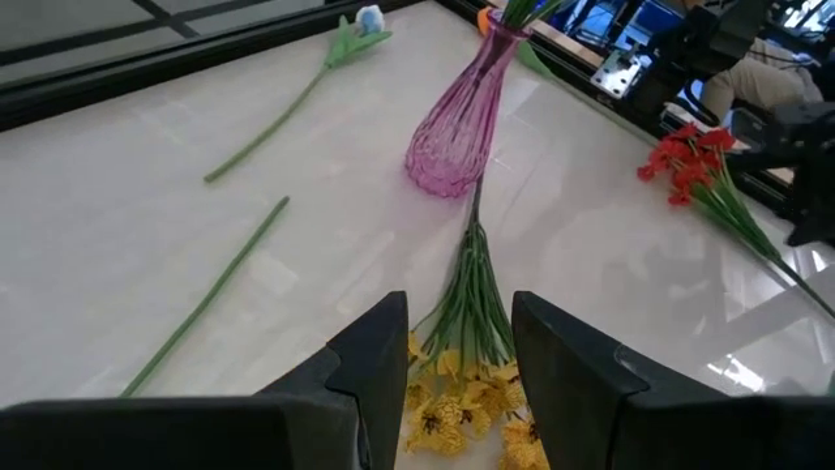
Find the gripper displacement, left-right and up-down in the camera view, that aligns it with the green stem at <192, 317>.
Shift 5.5 inches left and 2.6 inches down.
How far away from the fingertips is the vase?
It's 9.3 inches.
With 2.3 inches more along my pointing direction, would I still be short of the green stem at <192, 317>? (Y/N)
Y
